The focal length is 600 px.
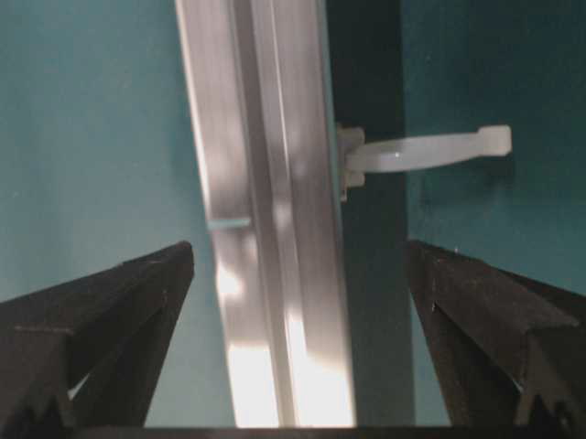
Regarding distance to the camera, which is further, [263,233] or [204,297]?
[204,297]

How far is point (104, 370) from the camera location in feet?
0.409

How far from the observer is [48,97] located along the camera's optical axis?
0.178 metres

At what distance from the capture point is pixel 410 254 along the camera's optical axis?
15.8 centimetres

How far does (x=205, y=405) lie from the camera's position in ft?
0.701

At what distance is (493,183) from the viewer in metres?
0.179

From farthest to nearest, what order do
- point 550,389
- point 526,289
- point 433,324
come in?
point 433,324, point 526,289, point 550,389

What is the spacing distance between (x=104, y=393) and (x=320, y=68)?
80mm

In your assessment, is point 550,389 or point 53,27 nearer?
point 550,389

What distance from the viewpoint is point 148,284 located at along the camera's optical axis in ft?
0.430

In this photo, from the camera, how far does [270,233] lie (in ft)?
0.450

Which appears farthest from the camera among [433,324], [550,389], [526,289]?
[433,324]

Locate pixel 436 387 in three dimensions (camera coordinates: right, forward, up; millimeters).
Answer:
(51, 205, -55)

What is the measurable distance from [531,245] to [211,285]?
10.2 centimetres

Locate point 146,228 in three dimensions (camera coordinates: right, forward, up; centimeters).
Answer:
(-4.6, 19.1, 0.0)

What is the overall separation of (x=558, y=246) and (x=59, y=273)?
16.1cm

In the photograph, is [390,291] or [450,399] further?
[390,291]

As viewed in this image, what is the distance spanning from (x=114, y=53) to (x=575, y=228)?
0.483 ft

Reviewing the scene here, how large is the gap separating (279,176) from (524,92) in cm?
8.2

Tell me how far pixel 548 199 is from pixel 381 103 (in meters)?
0.059

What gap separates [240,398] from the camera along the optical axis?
0.151 metres

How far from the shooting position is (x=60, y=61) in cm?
17.4

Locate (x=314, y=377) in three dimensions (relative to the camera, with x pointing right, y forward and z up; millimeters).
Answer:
(6, 151, -38)
